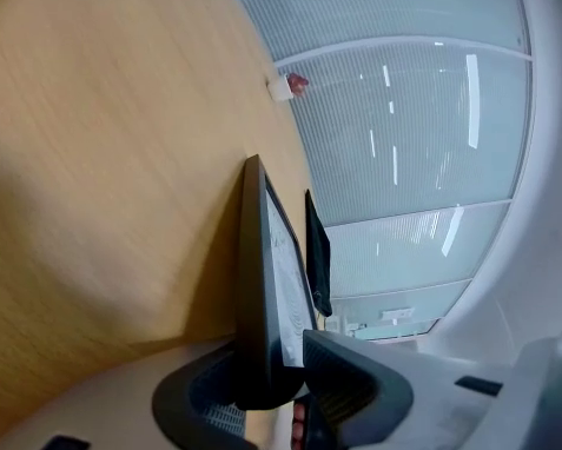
The distance of the surface at x=385, y=206 from the surface at x=184, y=269 is about 140 cm.
The estimated depth of the surface at x=418, y=289 from the camera is 173 cm.
The camera's distance to the surface at x=385, y=206 comes out to 121 cm.
The z-distance from the camera to the surface at x=184, y=269 is 9 cm.
The surface at x=372, y=99 appears at a camera distance of 83 cm.
